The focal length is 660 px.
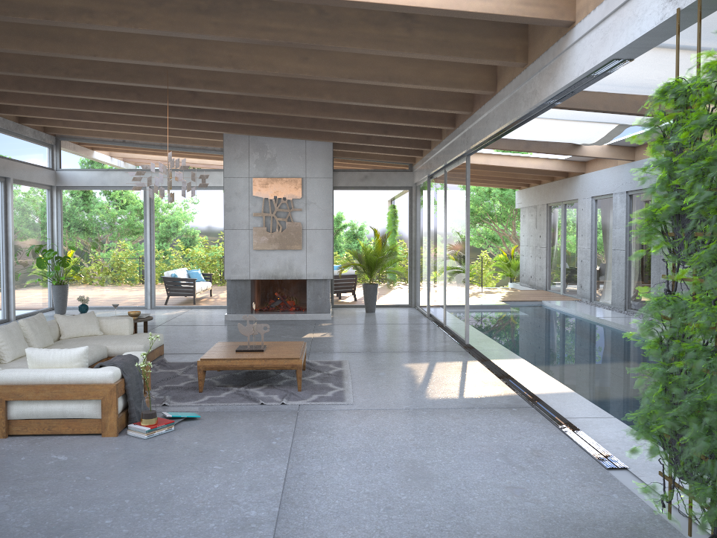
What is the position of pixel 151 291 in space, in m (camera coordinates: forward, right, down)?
(14.46, -4.53, 0.49)

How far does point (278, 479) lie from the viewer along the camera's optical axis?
429cm

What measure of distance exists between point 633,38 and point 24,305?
12.5 metres

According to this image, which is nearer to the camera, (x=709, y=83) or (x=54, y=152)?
(x=709, y=83)

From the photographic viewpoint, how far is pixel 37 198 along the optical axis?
13.7 meters

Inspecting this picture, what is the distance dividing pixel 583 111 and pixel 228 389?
21.8ft

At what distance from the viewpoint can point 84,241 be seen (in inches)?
567

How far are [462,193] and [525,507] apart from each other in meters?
6.51

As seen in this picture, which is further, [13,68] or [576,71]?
[13,68]

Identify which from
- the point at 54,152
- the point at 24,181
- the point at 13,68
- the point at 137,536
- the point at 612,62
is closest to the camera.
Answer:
the point at 137,536

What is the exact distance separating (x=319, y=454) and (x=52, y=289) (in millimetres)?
10336

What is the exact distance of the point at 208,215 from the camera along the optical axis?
47.5ft

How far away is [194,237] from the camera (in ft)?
47.5

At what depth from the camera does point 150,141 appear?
546 inches

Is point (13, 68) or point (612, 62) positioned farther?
point (13, 68)

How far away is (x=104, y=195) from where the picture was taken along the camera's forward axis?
47.1 ft

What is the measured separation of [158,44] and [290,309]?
6819 millimetres

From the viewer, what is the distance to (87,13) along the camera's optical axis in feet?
19.0

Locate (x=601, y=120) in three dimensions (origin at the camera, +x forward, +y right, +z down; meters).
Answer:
(10.45, 3.85, -2.35)

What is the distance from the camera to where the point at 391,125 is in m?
10.6

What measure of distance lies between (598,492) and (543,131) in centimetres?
877

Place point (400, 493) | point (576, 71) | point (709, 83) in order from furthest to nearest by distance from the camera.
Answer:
point (576, 71) → point (400, 493) → point (709, 83)

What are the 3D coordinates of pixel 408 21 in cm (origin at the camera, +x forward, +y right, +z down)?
(591, 45, -223)
